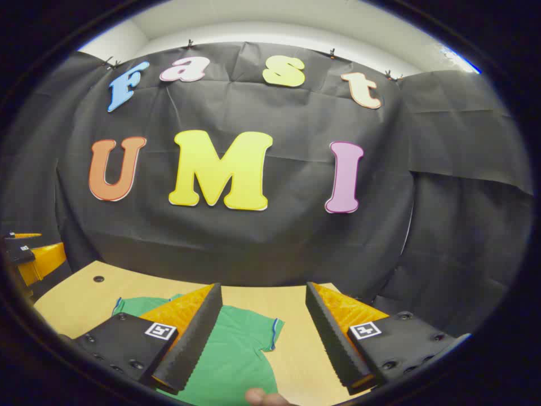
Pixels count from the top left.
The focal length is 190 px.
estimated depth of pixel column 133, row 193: 543 mm
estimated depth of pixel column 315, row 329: 404 mm
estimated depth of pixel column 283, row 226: 644 mm
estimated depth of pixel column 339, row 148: 656 mm
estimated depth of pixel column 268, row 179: 636 mm
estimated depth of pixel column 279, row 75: 637 mm
